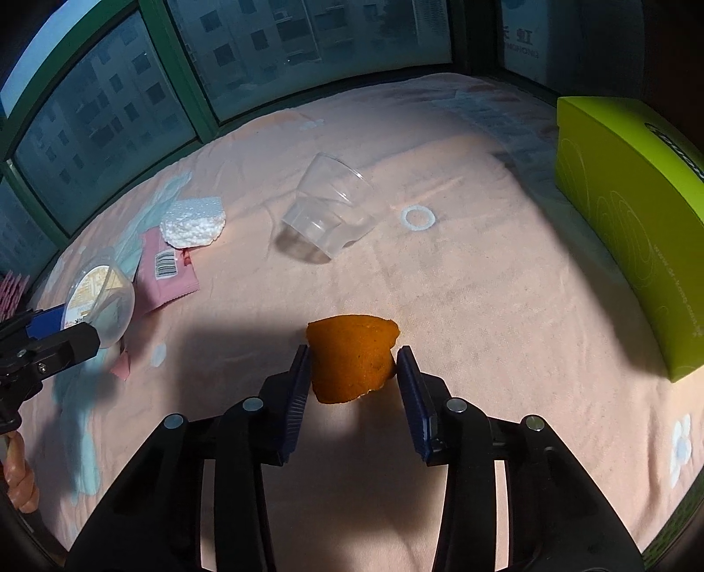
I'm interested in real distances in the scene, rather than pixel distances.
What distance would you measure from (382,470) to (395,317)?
83 mm

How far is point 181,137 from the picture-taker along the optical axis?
44.3 cm

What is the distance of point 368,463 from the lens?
4.26 inches

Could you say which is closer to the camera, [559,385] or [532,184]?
[559,385]

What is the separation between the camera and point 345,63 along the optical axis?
431 millimetres

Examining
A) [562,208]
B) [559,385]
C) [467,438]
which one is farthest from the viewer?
[562,208]

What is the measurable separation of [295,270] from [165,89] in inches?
21.38

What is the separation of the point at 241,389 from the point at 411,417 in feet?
0.35

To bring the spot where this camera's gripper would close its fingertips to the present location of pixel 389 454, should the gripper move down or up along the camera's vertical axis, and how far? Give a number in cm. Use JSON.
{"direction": "down", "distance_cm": 4.3}

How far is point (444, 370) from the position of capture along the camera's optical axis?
127 millimetres

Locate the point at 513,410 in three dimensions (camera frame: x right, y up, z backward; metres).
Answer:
(0.077, -0.061, -0.105)

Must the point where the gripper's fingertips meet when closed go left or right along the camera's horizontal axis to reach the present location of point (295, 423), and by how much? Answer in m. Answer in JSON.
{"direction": "left", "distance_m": 0.020}

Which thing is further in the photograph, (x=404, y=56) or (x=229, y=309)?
(x=404, y=56)

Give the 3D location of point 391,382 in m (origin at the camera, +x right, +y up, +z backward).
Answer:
(0.019, -0.049, -0.130)

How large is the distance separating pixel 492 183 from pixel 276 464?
0.24 metres

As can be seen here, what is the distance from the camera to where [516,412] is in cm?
10.4

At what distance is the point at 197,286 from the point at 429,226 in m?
0.19

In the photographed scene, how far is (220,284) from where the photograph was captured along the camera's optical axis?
0.20 meters

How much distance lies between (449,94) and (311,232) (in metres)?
0.38

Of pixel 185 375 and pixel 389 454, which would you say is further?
pixel 185 375

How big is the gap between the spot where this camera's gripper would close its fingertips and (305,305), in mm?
56

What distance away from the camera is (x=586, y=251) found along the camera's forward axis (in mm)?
141

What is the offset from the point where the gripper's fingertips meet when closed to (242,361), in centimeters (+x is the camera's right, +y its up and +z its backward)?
(-7.1, -1.1, -2.5)

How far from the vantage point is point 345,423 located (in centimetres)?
12.2

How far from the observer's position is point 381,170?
234mm

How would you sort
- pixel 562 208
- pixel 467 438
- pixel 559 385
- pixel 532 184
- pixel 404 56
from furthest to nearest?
pixel 404 56, pixel 532 184, pixel 562 208, pixel 559 385, pixel 467 438

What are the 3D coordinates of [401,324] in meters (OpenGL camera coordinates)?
(0.026, -0.022, -0.147)
